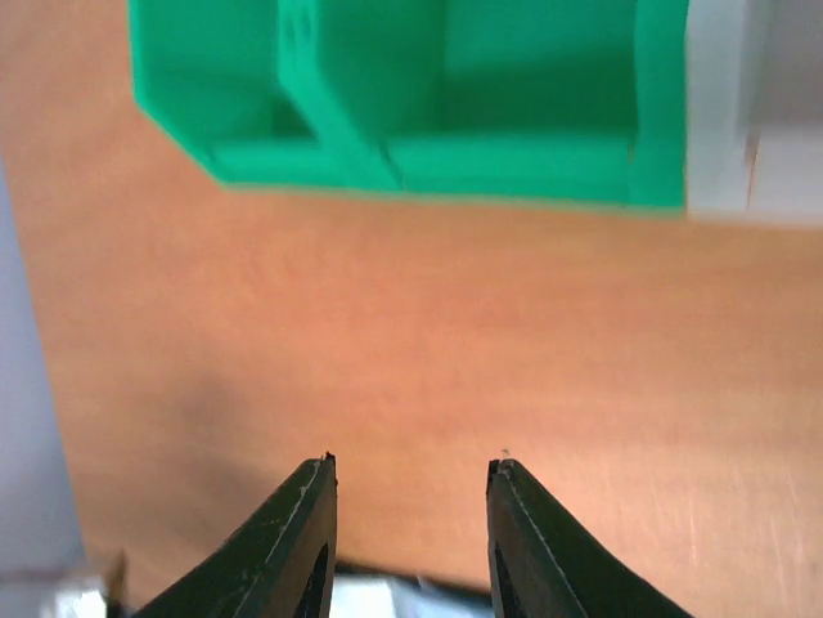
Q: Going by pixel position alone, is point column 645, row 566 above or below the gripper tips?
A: below
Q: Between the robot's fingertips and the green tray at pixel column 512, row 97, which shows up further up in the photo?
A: the green tray at pixel column 512, row 97
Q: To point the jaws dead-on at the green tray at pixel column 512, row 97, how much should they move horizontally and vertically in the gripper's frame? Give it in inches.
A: 1.6 to the right and 2.3 up
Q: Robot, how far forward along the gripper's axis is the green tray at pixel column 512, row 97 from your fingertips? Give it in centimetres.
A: 15.5
